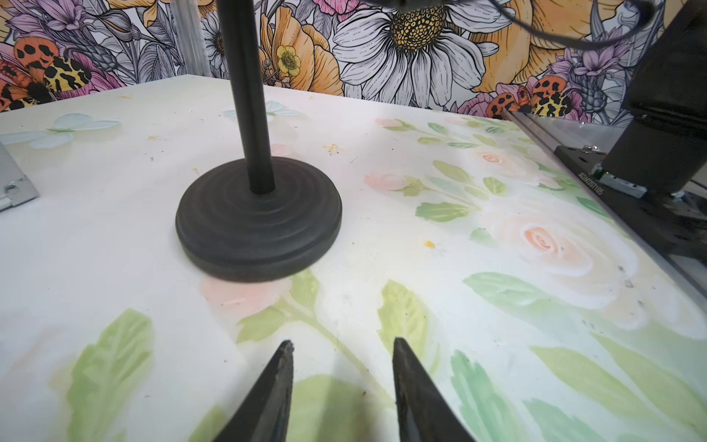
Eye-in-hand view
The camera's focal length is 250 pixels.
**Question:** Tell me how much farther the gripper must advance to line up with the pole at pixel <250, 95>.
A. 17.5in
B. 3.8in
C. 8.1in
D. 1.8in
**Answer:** B

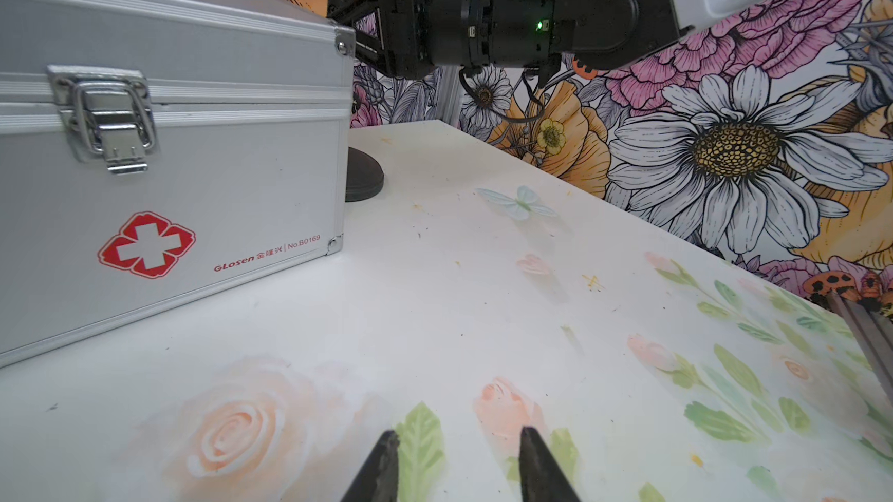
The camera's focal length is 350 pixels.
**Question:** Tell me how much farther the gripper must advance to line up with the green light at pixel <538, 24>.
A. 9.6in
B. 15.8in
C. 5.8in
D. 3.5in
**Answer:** A

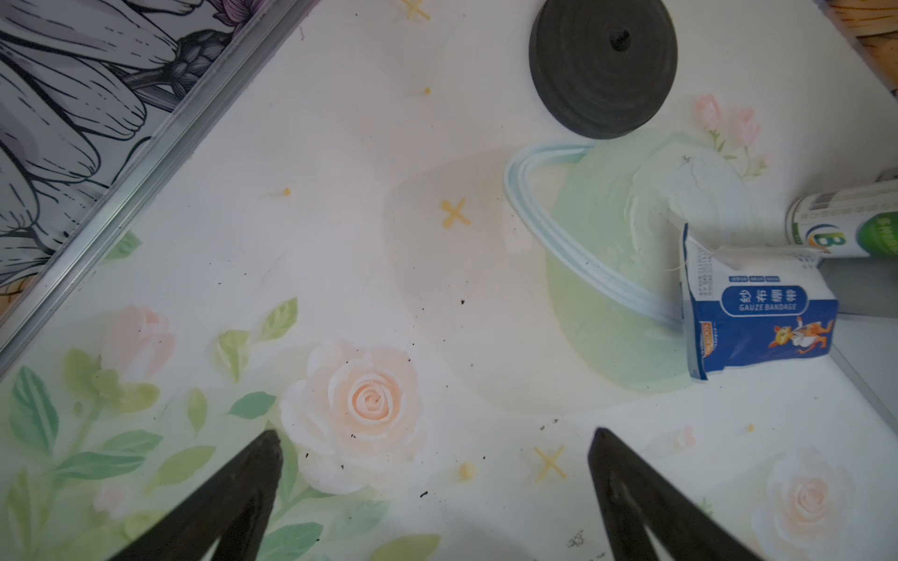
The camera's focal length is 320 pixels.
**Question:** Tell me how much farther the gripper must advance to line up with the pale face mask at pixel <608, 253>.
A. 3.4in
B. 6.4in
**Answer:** B

